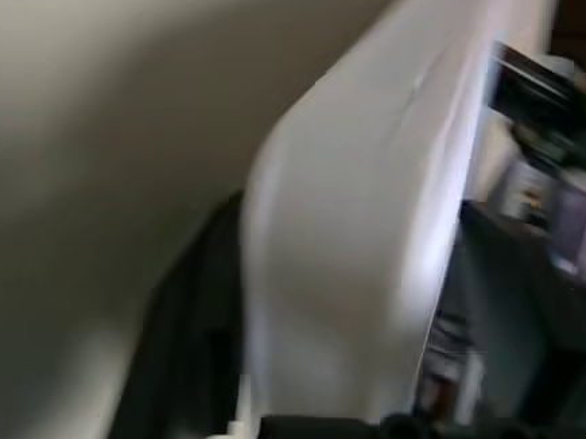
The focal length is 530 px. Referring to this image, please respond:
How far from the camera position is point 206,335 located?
81 millimetres

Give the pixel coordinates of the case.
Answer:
(354, 234)

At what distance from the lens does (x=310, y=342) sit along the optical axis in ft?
0.284

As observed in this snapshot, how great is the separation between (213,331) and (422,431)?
0.110 ft

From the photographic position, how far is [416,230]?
7.9 cm

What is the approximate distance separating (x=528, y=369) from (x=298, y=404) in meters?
0.037

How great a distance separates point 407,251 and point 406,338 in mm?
14

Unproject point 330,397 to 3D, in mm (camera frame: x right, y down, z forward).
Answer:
(6, 29, 88)

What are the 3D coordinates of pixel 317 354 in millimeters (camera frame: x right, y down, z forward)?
(4, 22, 87)

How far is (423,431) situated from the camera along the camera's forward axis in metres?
0.063

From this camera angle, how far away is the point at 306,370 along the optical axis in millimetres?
88

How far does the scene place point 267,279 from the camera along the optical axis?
0.086 meters

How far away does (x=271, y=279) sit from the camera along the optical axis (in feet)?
0.283

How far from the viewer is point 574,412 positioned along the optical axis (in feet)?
0.265

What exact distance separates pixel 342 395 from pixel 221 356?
0.068 ft
